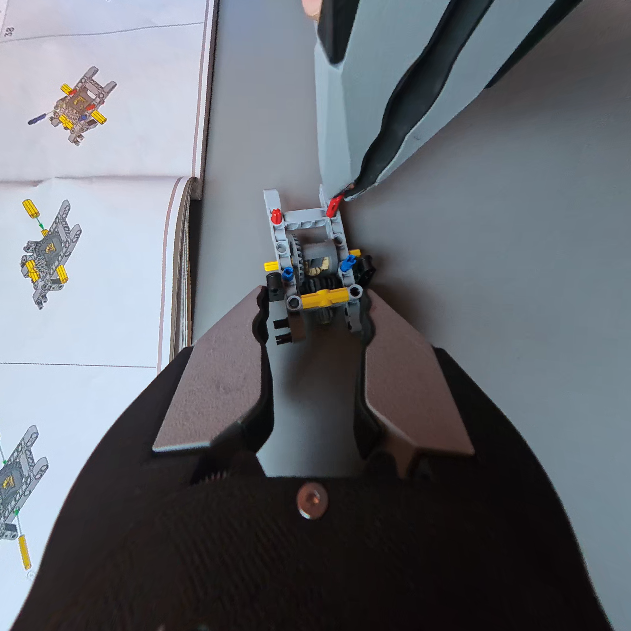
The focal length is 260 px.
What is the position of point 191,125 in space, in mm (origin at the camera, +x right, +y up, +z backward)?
(-84, 129, -179)

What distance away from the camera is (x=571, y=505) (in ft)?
0.42

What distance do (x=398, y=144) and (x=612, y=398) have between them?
0.17m

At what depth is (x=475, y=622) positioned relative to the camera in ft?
0.12

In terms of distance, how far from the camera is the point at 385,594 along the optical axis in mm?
40

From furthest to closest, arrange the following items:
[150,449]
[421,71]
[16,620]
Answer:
[421,71]
[150,449]
[16,620]

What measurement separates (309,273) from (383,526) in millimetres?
118

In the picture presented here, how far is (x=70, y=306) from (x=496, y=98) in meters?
0.29

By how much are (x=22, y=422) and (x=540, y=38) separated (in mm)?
286

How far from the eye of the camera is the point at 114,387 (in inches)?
5.81

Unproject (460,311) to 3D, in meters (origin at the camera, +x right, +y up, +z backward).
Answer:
(0.082, 0.003, -0.149)

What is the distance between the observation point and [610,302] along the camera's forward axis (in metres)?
0.14

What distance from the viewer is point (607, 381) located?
0.451 feet

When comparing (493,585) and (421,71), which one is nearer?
(493,585)

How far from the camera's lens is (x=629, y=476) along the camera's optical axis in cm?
12.9

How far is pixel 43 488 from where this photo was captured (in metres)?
0.14

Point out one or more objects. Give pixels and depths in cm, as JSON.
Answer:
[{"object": "open instruction booklet", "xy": [102, 153], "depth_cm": 17.9}, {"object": "grey table", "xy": [495, 273], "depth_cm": 15.2}]

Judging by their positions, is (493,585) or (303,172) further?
(303,172)
